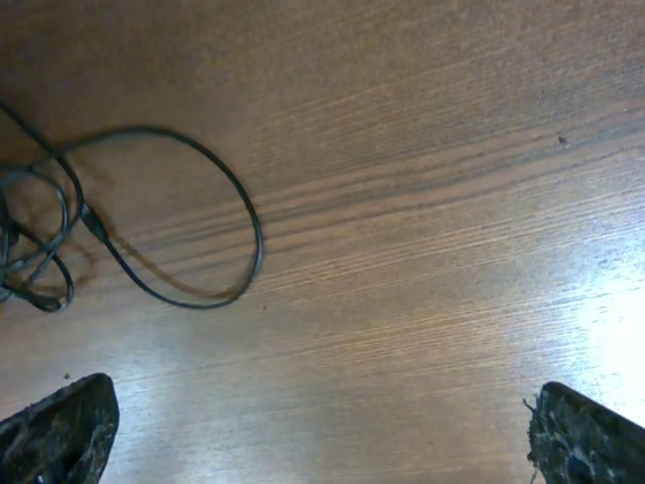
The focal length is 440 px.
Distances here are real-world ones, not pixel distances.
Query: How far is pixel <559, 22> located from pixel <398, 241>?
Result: About 13.3 centimeters.
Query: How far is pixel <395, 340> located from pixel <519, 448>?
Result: About 10.6 centimeters.
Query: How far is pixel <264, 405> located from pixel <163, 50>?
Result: About 23.3 centimeters.
